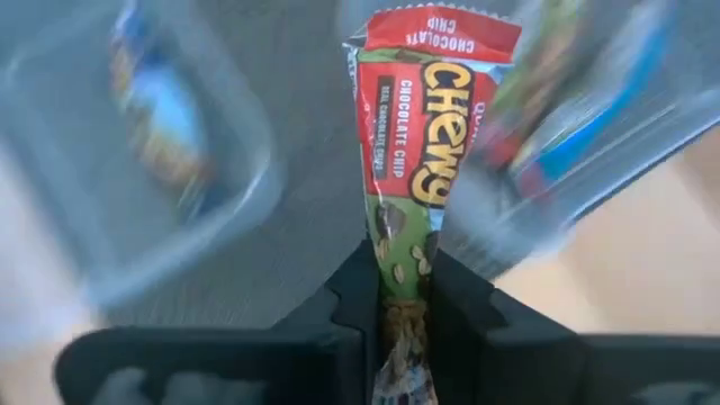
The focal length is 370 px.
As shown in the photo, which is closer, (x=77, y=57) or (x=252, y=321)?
(x=252, y=321)

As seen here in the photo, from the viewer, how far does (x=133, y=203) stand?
0.742ft

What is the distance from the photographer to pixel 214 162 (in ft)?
0.745

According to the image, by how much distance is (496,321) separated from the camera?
6.3 cm

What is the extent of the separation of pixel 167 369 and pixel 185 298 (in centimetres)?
20.6

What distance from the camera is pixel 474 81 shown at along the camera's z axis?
8.3 cm

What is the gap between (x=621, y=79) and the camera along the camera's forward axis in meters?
0.225

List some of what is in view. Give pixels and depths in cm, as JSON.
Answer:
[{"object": "red Chewy bar", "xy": [422, 135], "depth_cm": 8.0}]

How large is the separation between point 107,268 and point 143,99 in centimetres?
10.8

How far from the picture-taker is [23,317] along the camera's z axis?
0.727 ft

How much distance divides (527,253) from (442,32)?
6.68 inches

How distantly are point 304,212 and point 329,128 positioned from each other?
0.054m

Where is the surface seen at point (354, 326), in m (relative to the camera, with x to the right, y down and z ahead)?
(-0.001, 0.021, 0.062)

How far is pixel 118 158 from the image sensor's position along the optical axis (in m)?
0.229

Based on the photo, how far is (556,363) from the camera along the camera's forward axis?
0.137 feet

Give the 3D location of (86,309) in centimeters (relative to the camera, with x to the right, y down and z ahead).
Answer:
(-16.6, 6.6, 22.1)
